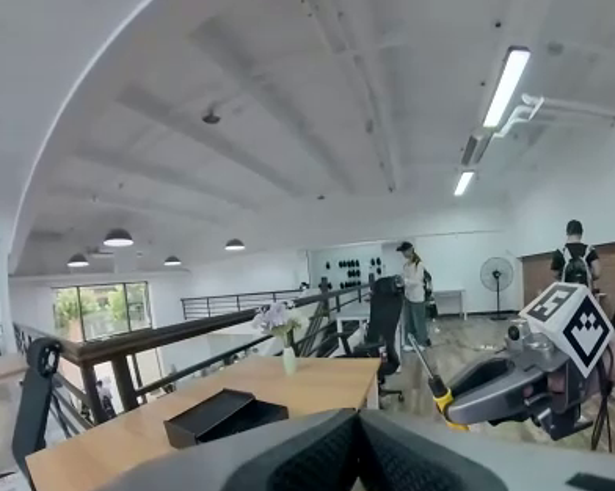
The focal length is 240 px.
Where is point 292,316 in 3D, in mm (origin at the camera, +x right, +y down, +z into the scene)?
(-73, 313, 1039)

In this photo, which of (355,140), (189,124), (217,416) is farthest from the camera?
(355,140)

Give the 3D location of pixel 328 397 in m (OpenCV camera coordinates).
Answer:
(0.058, 0.527, 0.719)

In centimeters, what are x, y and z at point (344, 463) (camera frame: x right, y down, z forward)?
(1.1, 8.9, 7.2)

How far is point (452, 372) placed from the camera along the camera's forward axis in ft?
7.078

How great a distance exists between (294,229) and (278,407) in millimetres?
6020

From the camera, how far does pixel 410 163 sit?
457.4cm

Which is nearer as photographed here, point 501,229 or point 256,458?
point 256,458

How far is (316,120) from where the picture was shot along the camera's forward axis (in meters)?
3.469

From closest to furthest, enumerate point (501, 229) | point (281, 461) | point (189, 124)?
point (281, 461) < point (189, 124) < point (501, 229)

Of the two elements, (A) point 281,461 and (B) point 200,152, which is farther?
(B) point 200,152

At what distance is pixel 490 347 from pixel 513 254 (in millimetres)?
2979

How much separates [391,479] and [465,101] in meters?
3.880

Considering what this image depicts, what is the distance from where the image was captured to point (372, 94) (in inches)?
111.31

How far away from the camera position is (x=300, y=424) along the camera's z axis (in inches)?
3.11

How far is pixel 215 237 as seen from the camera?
23.703ft

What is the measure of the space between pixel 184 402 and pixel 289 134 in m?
3.868

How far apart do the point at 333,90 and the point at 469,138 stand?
6.161 feet

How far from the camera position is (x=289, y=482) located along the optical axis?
0.165 feet

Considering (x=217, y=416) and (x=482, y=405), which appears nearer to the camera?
(x=482, y=405)

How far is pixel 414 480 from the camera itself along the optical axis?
46 mm

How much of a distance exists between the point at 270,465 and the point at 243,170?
524.0 centimetres

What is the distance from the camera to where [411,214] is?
218.59 inches
